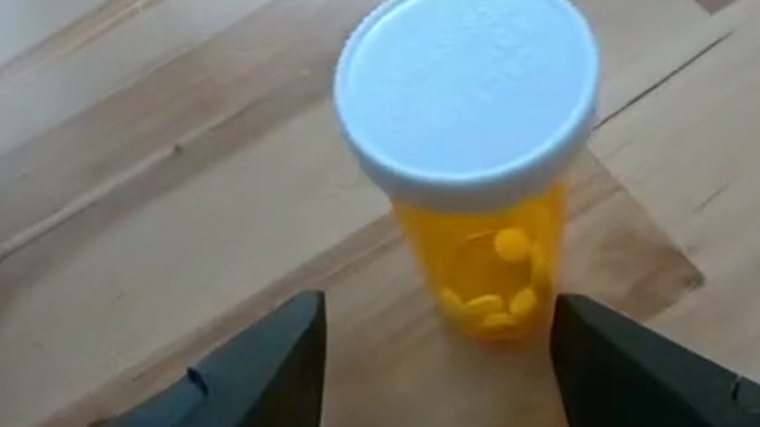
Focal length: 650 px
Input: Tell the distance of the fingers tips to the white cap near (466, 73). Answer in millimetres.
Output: 55 millimetres
